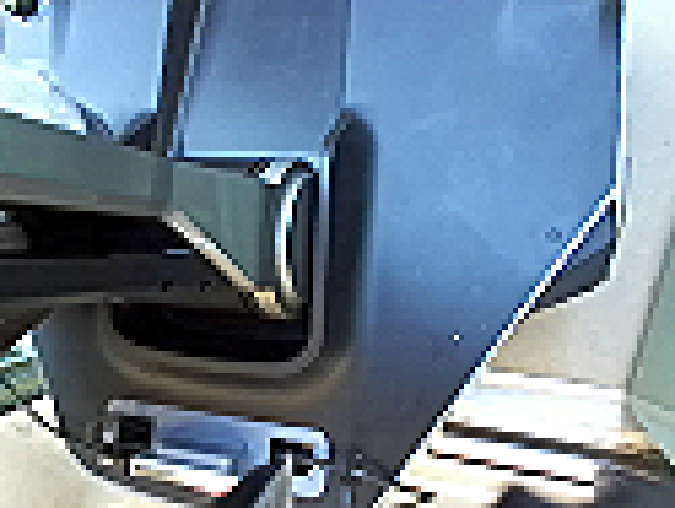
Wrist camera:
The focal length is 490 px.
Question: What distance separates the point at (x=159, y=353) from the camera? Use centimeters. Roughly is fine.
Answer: about 47 centimeters

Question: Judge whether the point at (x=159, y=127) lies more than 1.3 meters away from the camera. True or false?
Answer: false

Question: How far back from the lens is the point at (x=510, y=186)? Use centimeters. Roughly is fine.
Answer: about 38 centimeters

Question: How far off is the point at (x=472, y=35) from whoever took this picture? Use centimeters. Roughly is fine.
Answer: about 41 centimeters

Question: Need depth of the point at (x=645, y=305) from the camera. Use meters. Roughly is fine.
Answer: about 0.59 meters

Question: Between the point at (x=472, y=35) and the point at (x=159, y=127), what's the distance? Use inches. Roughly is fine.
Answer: about 13 inches

